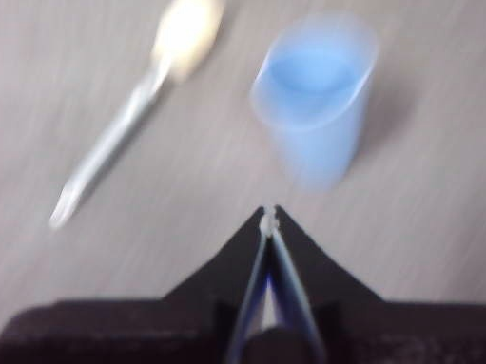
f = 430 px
Prompt: If the brush handle seen at [87, 173] were moved slightly rightward in the frame, would it get farther from the blue cup seen at [312, 84] in the image?
Response: no

Prompt: Picture a shutter sliding down over the image from the top. Which gets covered first: the blue cup seen at [312, 84] or the brush handle seen at [87, 173]?
Response: the blue cup

Prompt: A box must be placed so both the brush handle seen at [87, 173] and the blue cup seen at [312, 84] are to its right in the image. Which one should it sit just beside, the blue cup seen at [312, 84] or the brush handle seen at [87, 173]?
Response: the brush handle

